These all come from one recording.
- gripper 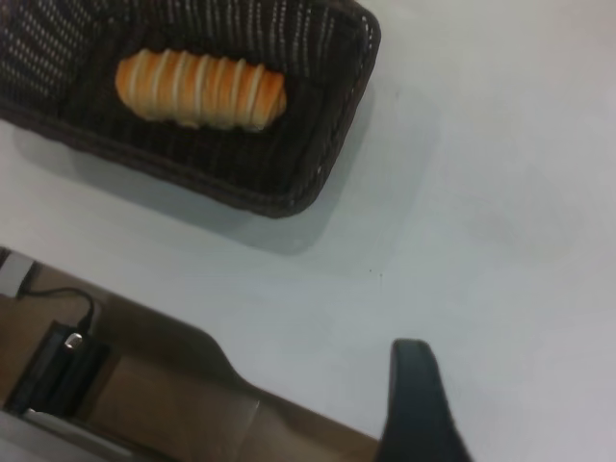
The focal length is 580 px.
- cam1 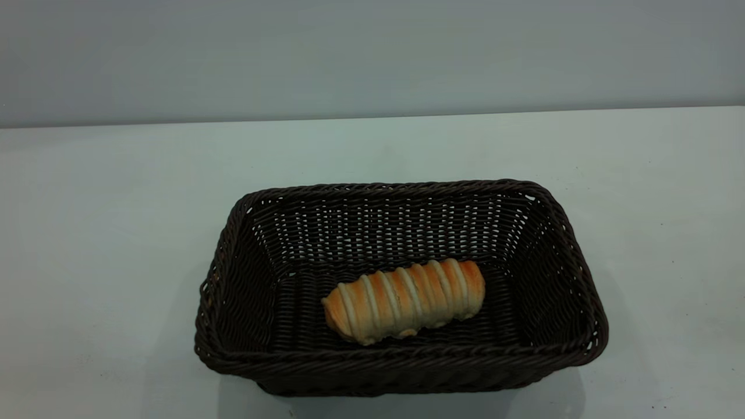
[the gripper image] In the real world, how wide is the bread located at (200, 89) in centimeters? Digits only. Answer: 6.1
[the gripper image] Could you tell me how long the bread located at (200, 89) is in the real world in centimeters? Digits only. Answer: 14.9
